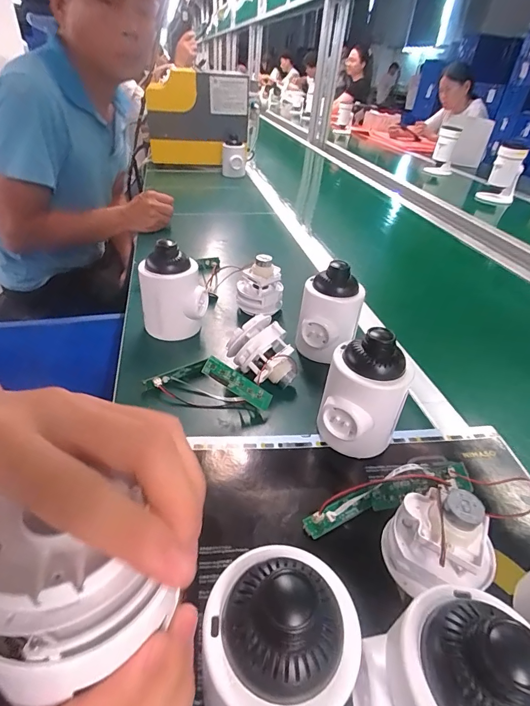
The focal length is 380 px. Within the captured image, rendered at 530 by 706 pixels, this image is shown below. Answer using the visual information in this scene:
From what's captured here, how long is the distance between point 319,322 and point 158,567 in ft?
1.227

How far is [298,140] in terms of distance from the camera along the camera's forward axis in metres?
2.096

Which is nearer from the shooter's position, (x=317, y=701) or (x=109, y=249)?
(x=317, y=701)

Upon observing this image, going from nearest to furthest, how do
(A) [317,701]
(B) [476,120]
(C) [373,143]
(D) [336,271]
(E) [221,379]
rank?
(A) [317,701]
(E) [221,379]
(D) [336,271]
(B) [476,120]
(C) [373,143]

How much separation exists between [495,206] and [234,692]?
4.657 feet

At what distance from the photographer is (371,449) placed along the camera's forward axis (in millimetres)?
374

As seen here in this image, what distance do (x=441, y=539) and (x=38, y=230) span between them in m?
0.988

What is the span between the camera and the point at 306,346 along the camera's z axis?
0.488 m

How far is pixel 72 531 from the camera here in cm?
11.7

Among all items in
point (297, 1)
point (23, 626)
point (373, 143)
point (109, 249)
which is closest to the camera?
point (23, 626)

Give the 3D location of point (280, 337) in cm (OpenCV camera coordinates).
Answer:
(1.9, -1.8, 44.8)

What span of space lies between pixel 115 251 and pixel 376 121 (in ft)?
6.895

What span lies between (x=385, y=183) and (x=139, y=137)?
97.5 cm

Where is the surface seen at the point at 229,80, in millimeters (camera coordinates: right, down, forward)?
(-109, -832, 1158)

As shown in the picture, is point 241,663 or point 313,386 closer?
point 241,663

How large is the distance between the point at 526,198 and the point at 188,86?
117.3cm

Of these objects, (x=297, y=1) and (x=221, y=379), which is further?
(x=297, y=1)

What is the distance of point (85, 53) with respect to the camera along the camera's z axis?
723 mm

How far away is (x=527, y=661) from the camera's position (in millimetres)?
154

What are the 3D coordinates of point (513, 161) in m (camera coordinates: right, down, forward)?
(0.728, -0.563, 1.114)

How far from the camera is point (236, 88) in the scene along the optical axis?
3.925ft

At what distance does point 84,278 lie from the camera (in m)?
1.201

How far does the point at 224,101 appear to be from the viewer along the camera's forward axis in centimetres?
123.0
